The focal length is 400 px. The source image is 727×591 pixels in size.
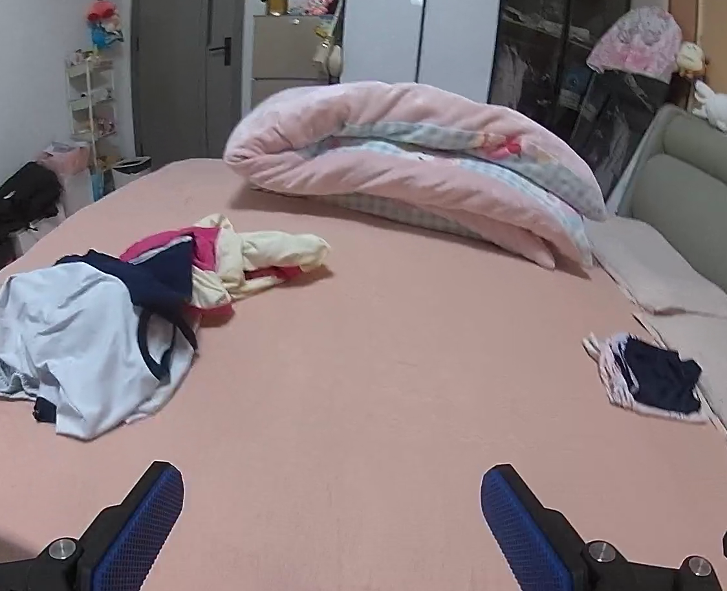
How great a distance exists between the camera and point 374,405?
18.02 inches

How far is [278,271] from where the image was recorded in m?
0.66

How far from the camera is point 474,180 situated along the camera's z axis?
2.715ft

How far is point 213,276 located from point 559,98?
213.0cm

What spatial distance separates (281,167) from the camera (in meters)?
0.89

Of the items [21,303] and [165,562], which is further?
[21,303]

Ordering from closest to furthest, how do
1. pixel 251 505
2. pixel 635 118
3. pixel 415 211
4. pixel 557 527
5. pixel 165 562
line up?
pixel 557 527
pixel 165 562
pixel 251 505
pixel 415 211
pixel 635 118

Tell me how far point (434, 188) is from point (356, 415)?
0.57 m

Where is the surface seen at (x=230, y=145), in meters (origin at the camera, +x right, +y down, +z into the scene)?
(-0.304, -0.363, 0.866)

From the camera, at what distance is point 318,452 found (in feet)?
1.27

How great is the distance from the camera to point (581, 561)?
62 millimetres

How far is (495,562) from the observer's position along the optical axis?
29.5 centimetres

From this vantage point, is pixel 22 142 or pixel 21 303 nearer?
pixel 21 303

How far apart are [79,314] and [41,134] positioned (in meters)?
2.06

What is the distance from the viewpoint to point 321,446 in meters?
0.40

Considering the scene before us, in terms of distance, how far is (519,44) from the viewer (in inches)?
67.86

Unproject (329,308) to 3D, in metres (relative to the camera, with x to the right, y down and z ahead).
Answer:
(-0.053, 0.020, 0.623)

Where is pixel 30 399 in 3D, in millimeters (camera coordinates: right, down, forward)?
(-416, 114, 358)

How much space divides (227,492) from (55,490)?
0.19 m

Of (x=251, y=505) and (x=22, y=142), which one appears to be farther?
(x=22, y=142)

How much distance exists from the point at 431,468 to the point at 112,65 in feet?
9.39

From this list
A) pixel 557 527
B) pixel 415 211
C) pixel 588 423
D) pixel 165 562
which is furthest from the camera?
pixel 415 211

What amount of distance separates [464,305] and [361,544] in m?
0.46
